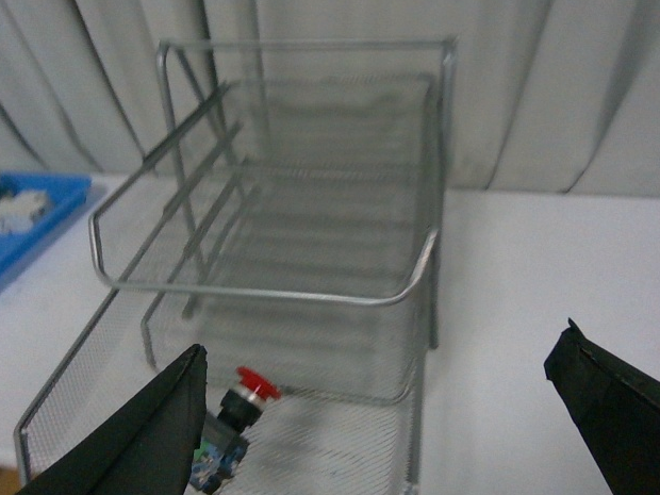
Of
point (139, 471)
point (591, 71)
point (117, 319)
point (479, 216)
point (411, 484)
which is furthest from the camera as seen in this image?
point (479, 216)

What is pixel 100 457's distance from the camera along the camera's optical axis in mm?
65

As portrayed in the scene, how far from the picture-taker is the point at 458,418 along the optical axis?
1.232 ft

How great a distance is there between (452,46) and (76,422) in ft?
1.347

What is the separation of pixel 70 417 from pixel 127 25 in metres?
0.484

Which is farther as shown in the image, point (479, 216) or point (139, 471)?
point (479, 216)

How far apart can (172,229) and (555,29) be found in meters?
0.457

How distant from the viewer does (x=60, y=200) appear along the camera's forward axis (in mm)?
684

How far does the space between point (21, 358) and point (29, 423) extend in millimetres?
240

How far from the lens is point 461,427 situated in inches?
14.56

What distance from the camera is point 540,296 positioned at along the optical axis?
1.557ft

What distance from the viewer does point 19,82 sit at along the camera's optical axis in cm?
64.1

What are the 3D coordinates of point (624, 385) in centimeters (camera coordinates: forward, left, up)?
(7.7, -5.4, -2.5)

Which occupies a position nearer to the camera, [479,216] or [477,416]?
[477,416]

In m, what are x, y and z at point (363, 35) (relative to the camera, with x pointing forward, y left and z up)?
(0.504, -0.040, 0.252)

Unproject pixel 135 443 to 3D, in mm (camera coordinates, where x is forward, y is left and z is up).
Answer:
(69, 32, -32)

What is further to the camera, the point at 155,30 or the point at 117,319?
the point at 155,30

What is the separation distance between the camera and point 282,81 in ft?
1.807

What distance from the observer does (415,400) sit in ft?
0.869

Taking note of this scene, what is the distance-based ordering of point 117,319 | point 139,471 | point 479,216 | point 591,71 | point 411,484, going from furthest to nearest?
point 479,216, point 591,71, point 117,319, point 411,484, point 139,471

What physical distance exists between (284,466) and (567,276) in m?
0.378

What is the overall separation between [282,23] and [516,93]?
29.8 centimetres

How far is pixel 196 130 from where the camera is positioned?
1.511 ft
